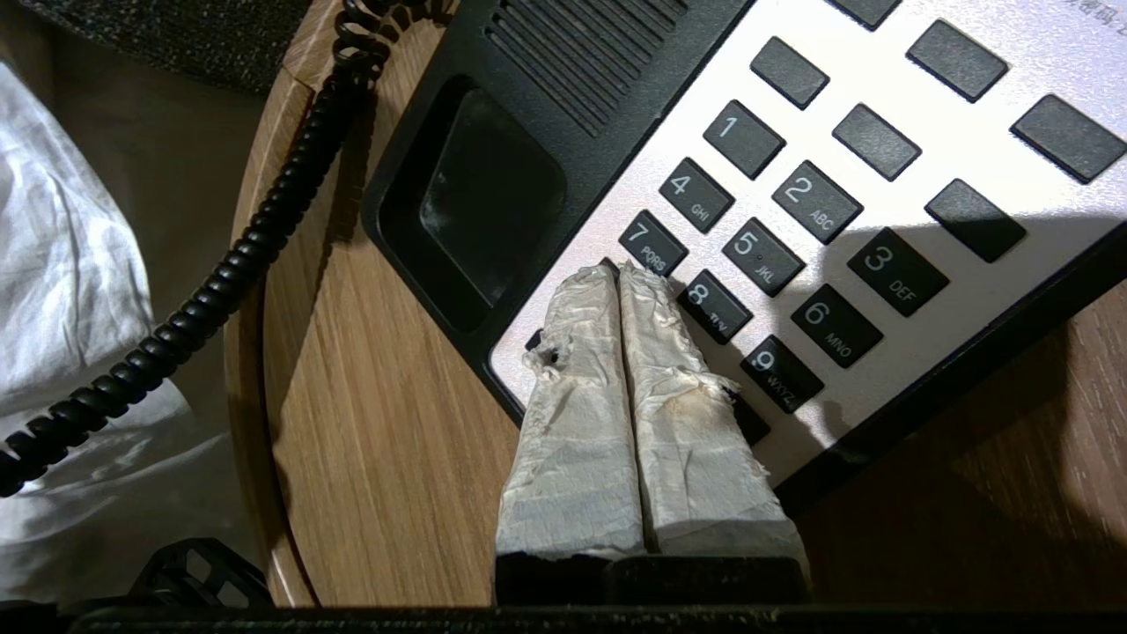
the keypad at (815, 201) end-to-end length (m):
0.015
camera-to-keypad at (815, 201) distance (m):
0.113
